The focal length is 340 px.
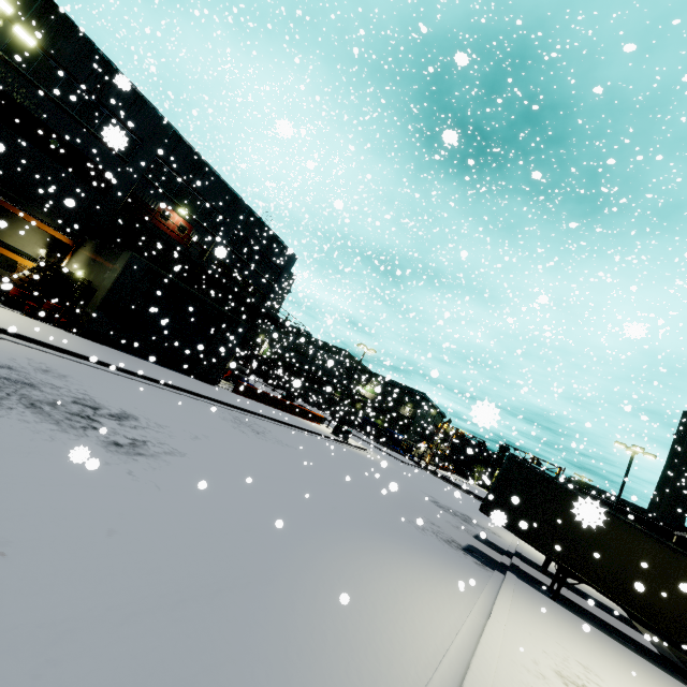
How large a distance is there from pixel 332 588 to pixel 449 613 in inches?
135

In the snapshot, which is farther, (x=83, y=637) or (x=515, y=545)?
(x=515, y=545)

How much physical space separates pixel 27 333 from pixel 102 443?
8322mm

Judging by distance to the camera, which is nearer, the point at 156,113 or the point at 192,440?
the point at 192,440

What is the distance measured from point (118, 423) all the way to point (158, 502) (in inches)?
155

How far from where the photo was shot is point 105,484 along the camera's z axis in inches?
236

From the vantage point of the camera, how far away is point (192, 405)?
627 inches

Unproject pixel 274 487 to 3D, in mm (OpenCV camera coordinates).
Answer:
(-2075, 4328, 10297)

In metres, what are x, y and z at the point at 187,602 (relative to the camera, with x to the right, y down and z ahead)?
(-1.96, 3.26, 4.32)

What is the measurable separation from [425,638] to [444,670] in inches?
33.6

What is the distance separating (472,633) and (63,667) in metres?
7.51

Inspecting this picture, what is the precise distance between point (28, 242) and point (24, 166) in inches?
164

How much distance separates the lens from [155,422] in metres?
10.7

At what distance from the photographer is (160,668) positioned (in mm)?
3352

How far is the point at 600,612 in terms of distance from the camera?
49.0 ft

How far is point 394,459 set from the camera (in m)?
45.0

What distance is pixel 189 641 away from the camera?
380 cm

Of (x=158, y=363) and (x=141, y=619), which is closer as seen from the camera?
(x=141, y=619)

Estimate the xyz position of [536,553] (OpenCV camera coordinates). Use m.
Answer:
(12.96, 14.12, 23.11)

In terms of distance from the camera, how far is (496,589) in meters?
11.2

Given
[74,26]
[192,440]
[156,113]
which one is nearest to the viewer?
[192,440]

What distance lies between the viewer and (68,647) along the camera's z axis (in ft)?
10.2

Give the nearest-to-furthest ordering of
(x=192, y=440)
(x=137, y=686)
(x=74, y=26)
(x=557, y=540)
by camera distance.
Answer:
(x=137, y=686), (x=192, y=440), (x=557, y=540), (x=74, y=26)
